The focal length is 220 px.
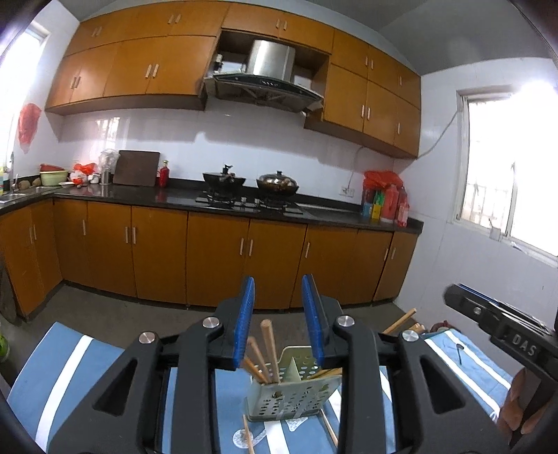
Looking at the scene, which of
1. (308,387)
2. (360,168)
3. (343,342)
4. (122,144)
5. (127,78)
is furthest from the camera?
(360,168)

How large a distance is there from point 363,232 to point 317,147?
2.945 ft

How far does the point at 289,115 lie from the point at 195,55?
989 millimetres

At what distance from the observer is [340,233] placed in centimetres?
150.5

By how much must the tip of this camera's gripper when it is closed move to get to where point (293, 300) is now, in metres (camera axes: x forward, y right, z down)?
(1.445, 0.117, 0.527)

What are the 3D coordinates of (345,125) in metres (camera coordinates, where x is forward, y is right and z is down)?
(1.526, 0.539, -0.804)

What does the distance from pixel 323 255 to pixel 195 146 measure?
1356mm

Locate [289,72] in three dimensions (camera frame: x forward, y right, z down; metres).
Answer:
(1.363, 0.086, -1.196)

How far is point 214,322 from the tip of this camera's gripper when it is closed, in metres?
0.061

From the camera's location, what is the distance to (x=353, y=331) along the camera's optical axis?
70mm

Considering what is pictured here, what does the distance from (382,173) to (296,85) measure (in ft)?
4.222

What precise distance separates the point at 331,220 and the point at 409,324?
124.7 cm

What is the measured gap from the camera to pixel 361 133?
1592 mm

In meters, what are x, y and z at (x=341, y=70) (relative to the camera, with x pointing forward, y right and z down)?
(1.383, 0.525, -1.291)

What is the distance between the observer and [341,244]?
1.533m

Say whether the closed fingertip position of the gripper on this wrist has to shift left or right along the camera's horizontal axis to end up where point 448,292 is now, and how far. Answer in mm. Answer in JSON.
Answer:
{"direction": "right", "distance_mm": 143}

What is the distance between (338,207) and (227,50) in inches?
73.18

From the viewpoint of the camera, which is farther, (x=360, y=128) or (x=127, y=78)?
(x=360, y=128)

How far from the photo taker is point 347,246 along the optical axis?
1550mm

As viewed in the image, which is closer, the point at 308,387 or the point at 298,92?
the point at 308,387

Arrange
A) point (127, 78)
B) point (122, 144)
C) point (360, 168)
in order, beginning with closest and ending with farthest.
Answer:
point (127, 78), point (122, 144), point (360, 168)

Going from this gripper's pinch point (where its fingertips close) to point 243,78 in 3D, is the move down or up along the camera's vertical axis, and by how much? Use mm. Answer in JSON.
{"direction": "up", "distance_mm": 1032}

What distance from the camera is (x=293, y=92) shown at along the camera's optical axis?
4.278ft

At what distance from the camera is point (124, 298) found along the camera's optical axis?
1.267 m

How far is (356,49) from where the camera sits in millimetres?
1341

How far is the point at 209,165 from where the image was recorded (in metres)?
1.705

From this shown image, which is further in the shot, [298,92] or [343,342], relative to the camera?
[298,92]
